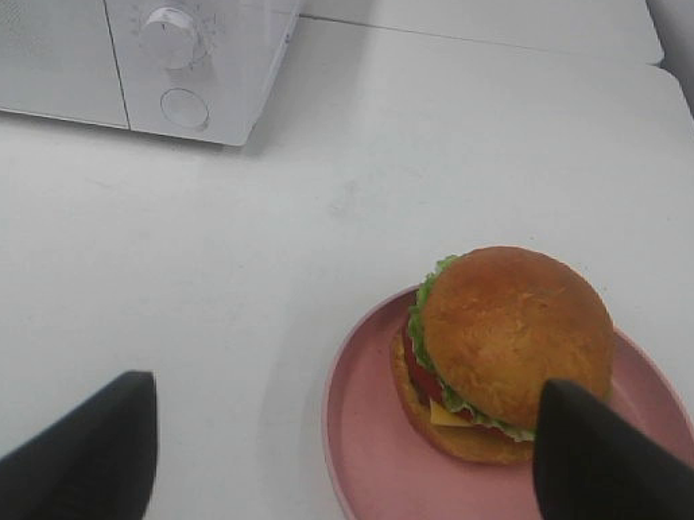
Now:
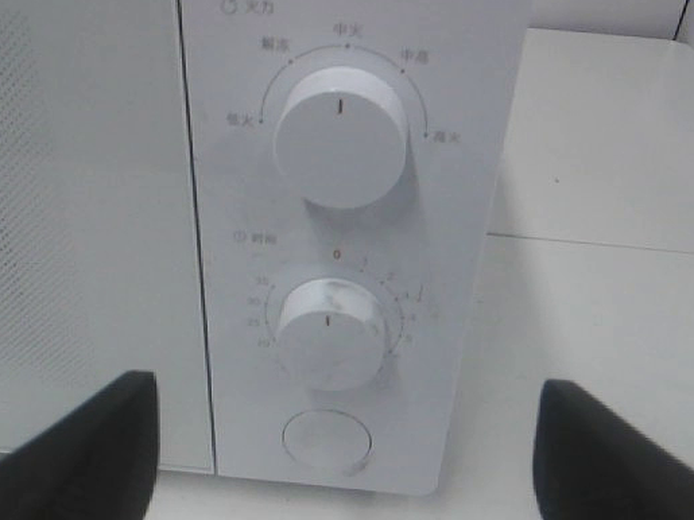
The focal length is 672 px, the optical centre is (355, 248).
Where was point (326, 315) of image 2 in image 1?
[162, 23]
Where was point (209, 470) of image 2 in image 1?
[126, 126]
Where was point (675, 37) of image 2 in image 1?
out of view
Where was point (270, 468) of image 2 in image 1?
[157, 125]
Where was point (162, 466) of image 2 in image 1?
[100, 123]
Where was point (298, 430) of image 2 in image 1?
[168, 101]
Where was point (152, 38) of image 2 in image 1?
out of view
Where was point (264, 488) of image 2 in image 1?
[160, 143]
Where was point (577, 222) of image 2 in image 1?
[418, 18]
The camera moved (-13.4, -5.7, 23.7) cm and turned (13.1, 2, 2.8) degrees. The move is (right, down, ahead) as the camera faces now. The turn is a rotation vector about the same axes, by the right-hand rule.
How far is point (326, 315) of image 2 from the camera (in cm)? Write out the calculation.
Same point in image 1: (162, 23)
Lens distortion: small
Corrected for the turn = (162, 23) rotated by (-13.1, -2, -2.8) degrees = (139, 193)
Shift in x = 139 - 326 = -187 px
Pixels from centre = 139 - 355 = -216 px
Depth = (focal length * move right - pixels from centre * move ahead) / shift = (672 * (-13.4) - (-216) * 23.7) / (-187) = (-9004.8 - (-5119.2)) / (-187) = -3885.6 / (-187) = 20.8 cm
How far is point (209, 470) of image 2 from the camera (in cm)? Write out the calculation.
Same point in image 1: (126, 126)
Lens distortion: small
Corrected for the turn = (126, 126) rotated by (-13.1, -2, -2.8) degrees = (101, 292)
Shift in y = 292 - 470 = -178 px
Pixels from centre = 292 - 248 = 44 px
Depth = (focal length * move down - pixels from centre * move ahead) / shift = (672 * (-5.7) - 44 * 23.7) / (-178) = (-3830.4 - 1042.8) / (-178) = -4873.2 / (-178) = 27.4 cm
